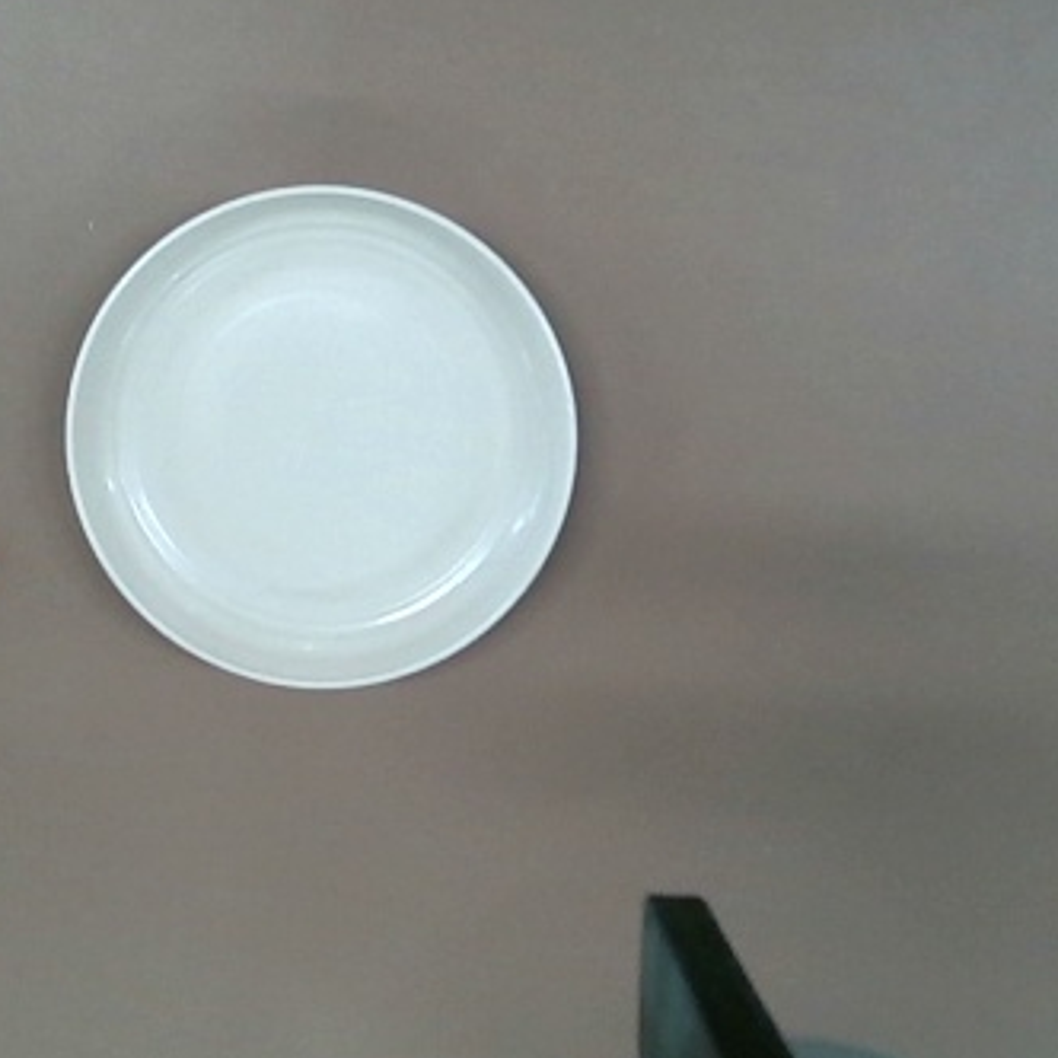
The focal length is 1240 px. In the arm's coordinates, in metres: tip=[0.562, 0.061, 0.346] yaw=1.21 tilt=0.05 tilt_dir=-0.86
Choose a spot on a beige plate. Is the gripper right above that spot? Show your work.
Beige plate: pixel (323, 438)
Where the gripper would land: (358, 483)
Error right in the picture ≈ -0.013 m
Error up in the picture ≈ 0.018 m
Picture right, in the arm's axes = (cos(yaw), sin(yaw)) = (cos(1.21), sin(1.21)) = (0.353, 0.936)
Picture up, in the arm's axes = (-sin(yaw), cos(yaw)) = (-0.936, 0.353)
Move = error right × picture right + error up × picture up = -0.013 × (0.353, 0.936) + 0.018 × (-0.936, 0.353) = (-0.021, -0.006) m
Goal = tip + move = (0.562, 0.061) + (-0.021, -0.006) = (0.541, 0.055) m
Length of the move = √((-0.021)² + (-0.006)²) = 0.022 m
Lined up (within 0.02 m)? 0.022 ≥ 0.02, so no
